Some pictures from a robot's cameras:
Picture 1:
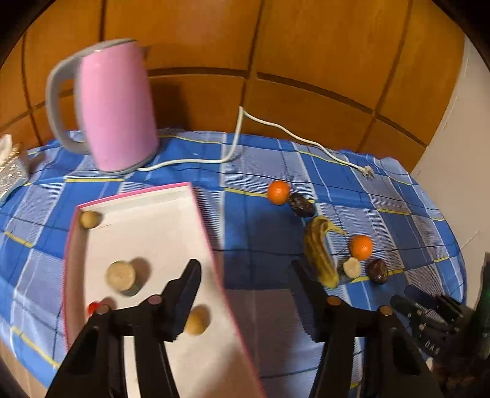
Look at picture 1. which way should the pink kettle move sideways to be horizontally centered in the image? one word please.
Right.
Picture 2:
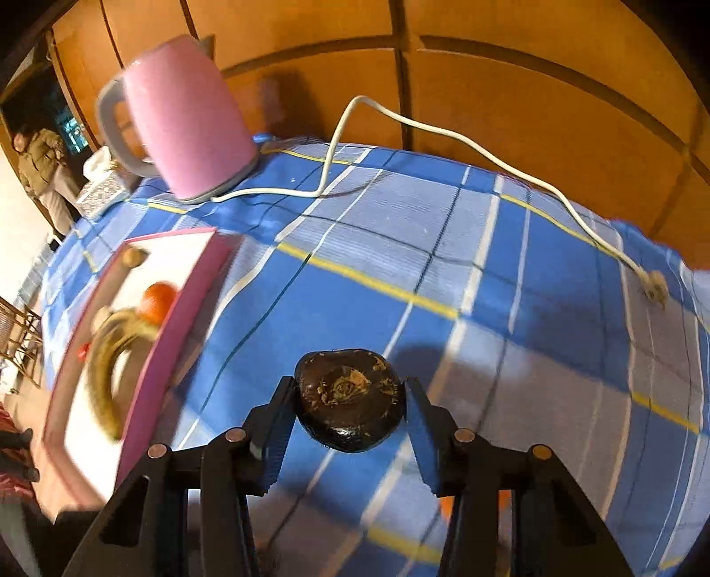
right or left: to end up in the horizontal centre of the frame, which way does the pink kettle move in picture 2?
Right.
